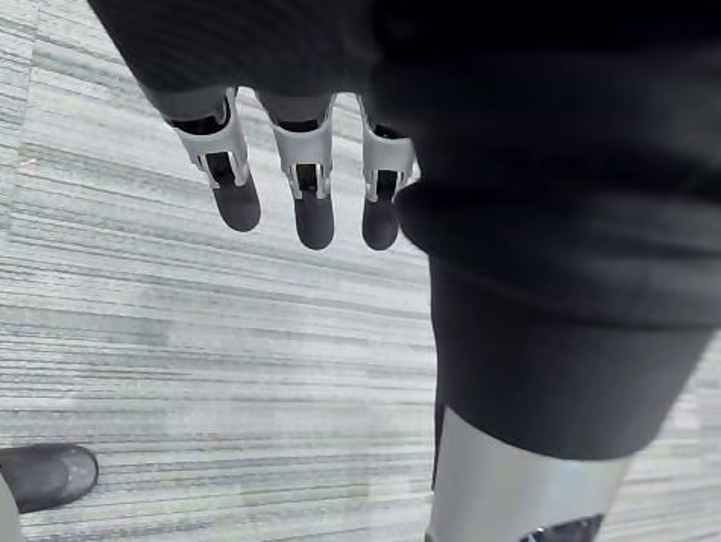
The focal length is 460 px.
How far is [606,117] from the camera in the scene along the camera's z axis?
0.046m

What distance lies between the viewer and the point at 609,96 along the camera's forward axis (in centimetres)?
4.5

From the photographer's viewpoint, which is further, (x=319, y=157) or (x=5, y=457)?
(x=5, y=457)

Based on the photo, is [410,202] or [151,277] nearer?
[410,202]

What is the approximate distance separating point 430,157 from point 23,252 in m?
0.572

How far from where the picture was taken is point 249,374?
56.9cm

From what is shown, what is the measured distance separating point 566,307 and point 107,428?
0.560 metres

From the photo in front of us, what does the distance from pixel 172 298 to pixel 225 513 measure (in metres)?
0.259

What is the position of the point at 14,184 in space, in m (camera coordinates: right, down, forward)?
(-0.360, -0.088, 0.520)

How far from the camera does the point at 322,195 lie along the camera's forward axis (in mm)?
176

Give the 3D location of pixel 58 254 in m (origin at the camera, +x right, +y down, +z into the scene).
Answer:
(-0.320, -0.016, 0.521)

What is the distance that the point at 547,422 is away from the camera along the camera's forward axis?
6.1cm

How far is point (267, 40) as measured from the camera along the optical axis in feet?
0.224

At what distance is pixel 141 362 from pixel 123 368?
18mm

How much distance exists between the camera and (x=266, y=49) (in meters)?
0.070

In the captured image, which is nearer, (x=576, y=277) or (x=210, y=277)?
(x=576, y=277)

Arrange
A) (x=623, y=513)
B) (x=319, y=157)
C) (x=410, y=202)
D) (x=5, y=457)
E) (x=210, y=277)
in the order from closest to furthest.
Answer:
(x=410, y=202) < (x=319, y=157) < (x=5, y=457) < (x=210, y=277) < (x=623, y=513)

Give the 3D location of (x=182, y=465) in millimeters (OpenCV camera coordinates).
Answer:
(-200, 221, 522)

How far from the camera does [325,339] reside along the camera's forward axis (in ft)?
2.035

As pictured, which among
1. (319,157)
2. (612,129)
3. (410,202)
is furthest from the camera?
(319,157)

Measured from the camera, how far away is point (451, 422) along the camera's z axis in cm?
7.2

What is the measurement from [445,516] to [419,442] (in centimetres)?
61.2

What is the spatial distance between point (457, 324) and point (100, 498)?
559 mm
